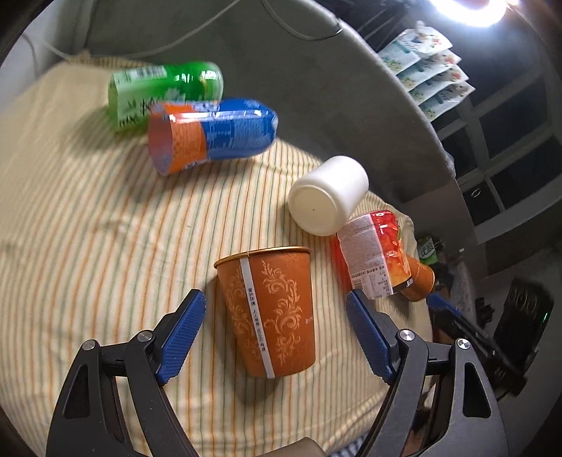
- If the green bottle @ (135, 89) and the orange paper cup @ (422, 275) swapped places, would the green bottle @ (135, 89) end up farther right in the picture?
= yes
- Were this image turned on its side clockwise, would the green bottle @ (135, 89) be shown below or above the white cup @ (325, 197)?
= above
- For an observer way out past the green bottle @ (135, 89) and the orange paper cup @ (422, 275), facing the camera, which would be the background object, the orange paper cup @ (422, 275) or the green bottle @ (135, 89)?
= the green bottle
- A scan reads the image's pixels row by row starting from the top. Which does it reach first, the green bottle @ (135, 89) or the white cup @ (325, 197)?
= the green bottle
- Where would the orange paper cup @ (422, 275) land, bottom or top, once the image is given a quarter-turn clockwise?
= bottom
- A helper must lay a rope straight from the camera to one object. Which requires the shortest rope, the white cup @ (325, 197) or the green bottle @ (135, 89)?
= the green bottle
